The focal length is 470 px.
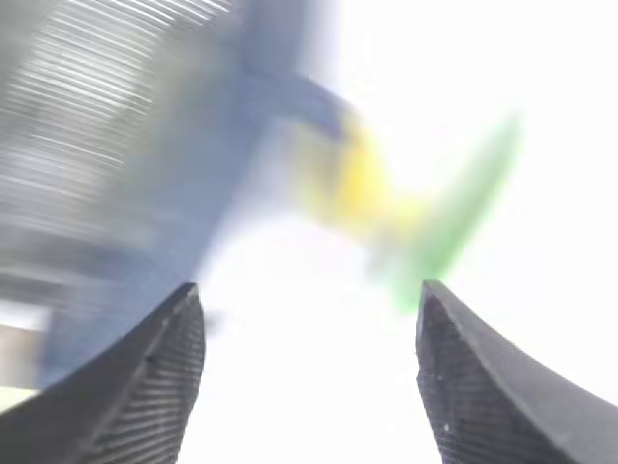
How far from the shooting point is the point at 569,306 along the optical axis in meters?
0.274

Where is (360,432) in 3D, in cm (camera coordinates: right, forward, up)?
(3.5, 33.5, -15.3)

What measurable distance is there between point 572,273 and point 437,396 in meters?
0.211

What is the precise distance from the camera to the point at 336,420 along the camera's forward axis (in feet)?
1.140

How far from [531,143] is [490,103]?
0.127 ft

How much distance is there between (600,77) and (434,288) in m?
0.242

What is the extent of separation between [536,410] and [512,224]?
0.249m

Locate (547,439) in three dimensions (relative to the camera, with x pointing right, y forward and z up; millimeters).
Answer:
(30, 60, -28)

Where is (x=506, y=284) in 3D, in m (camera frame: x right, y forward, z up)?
(0.121, 0.294, -0.043)

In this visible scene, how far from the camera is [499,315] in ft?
0.965

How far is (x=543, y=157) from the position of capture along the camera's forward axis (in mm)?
295

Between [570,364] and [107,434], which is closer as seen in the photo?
[107,434]

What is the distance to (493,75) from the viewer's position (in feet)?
1.042

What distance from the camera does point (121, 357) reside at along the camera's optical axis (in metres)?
0.085

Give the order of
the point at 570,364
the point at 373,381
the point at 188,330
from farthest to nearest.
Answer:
1. the point at 373,381
2. the point at 570,364
3. the point at 188,330

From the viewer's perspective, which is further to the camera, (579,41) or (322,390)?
(322,390)

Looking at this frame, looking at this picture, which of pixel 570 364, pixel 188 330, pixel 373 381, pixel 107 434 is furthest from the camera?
pixel 373 381

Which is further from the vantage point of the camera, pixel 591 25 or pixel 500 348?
pixel 591 25

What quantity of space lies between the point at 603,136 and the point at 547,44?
70 mm

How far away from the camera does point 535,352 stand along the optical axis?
281mm

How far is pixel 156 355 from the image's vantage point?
0.089 metres

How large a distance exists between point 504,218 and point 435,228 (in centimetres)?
4.4

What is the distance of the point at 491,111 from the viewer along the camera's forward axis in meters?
0.315
